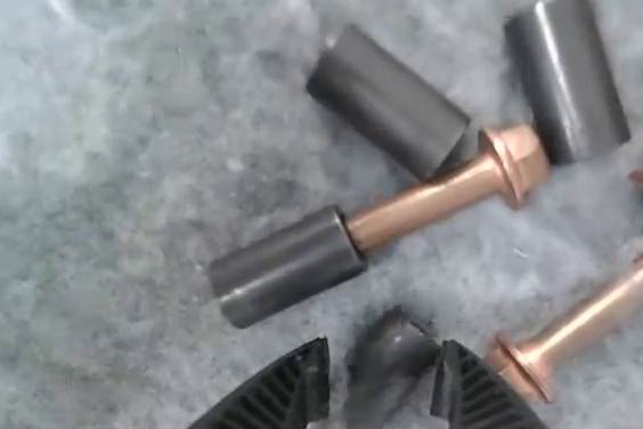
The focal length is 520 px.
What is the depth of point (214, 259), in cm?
13.5
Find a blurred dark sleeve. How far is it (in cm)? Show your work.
Position in the image: (387, 372)
Opposite edges: (345, 360), (403, 405)
Span in pixels = √((403 − 345)² + (405 − 360)²) = 73 px
Actual span ≈ 2.0 cm
Distance = focal length × actual span ÷ span in pixels = 520 × 2.0 ÷ 73 = 14.2 cm
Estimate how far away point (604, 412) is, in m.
0.14
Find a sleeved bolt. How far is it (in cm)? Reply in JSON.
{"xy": [342, 245], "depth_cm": 12.5}
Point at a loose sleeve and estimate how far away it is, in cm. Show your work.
Position in the image: (389, 103)
Opposite edges: (322, 51), (452, 154)
Span in pixels = √((452 − 322)² + (154 − 51)²) = 166 px
Actual span ≈ 3.7 cm
Distance = focal length × actual span ÷ span in pixels = 520 × 3.7 ÷ 166 = 11.6 cm
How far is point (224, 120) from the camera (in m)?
0.13
